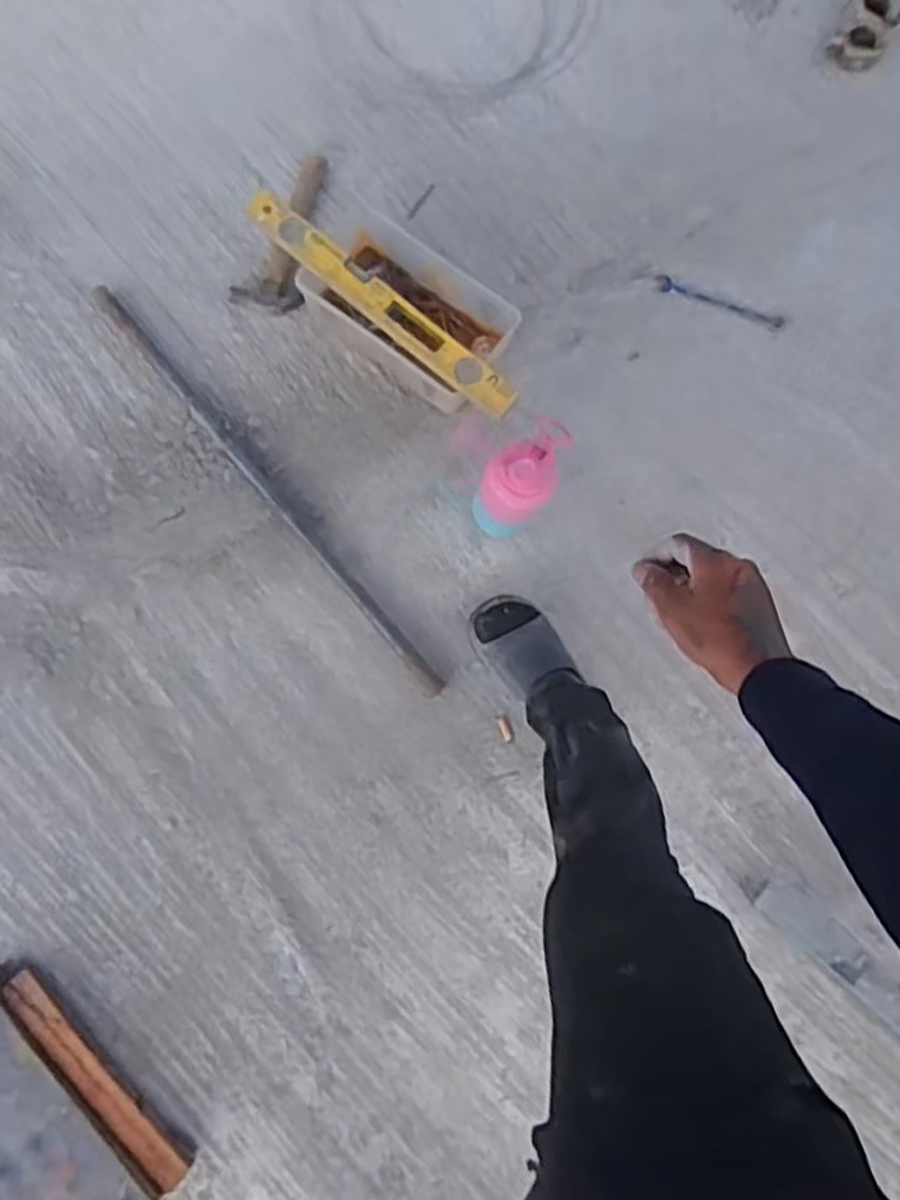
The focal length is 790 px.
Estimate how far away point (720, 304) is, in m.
1.217
